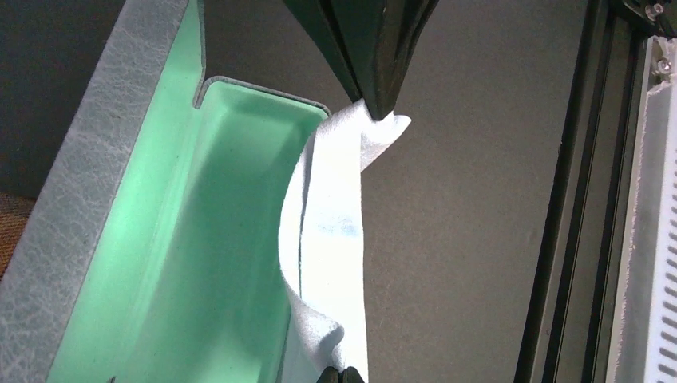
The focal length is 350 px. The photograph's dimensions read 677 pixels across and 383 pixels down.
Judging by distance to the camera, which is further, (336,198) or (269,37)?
(269,37)

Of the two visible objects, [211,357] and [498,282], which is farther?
[498,282]

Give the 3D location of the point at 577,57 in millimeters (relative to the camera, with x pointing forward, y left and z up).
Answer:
(280, -192, 112)

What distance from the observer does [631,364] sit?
0.751 feet

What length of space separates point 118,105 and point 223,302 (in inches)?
4.13

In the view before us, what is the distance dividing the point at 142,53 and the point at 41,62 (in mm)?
111

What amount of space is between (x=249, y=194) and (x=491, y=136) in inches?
6.51

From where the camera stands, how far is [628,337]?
0.233 m

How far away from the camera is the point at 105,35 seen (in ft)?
0.582

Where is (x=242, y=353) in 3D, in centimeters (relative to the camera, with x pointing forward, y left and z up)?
(16.4, 4.7, -7.6)

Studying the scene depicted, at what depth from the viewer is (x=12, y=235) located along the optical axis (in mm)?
122

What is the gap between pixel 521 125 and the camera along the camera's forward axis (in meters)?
0.247

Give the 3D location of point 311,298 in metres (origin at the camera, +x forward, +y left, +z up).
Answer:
(0.108, 0.009, -0.032)

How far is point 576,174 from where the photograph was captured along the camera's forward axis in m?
0.253

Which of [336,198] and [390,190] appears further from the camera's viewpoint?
[390,190]

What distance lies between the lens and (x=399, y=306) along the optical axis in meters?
0.193

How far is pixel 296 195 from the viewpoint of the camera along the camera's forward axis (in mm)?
114

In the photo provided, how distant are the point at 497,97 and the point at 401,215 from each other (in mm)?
119

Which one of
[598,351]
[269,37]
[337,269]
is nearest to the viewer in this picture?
[337,269]

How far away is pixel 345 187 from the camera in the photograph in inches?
4.51

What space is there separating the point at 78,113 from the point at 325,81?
0.139 metres

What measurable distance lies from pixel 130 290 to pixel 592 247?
28.2 cm

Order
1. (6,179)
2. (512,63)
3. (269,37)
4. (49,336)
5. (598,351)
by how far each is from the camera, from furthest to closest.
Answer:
(512,63) > (598,351) > (269,37) > (6,179) > (49,336)
